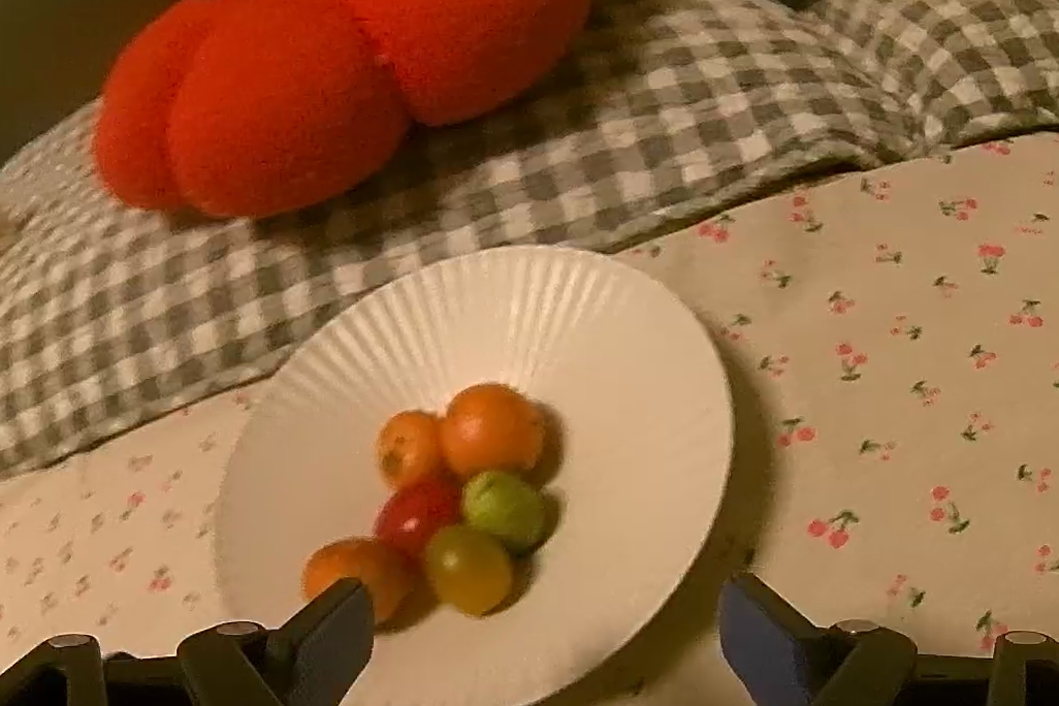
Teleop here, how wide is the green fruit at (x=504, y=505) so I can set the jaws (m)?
Somewhere near 0.024 m.

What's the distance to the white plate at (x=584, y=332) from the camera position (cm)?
Estimated at 32.1 cm.

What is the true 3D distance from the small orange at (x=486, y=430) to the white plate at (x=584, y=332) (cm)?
About 6.3 cm apart.

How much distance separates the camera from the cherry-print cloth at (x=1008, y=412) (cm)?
About 26.2 cm.

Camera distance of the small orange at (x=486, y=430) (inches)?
About 11.5 in.

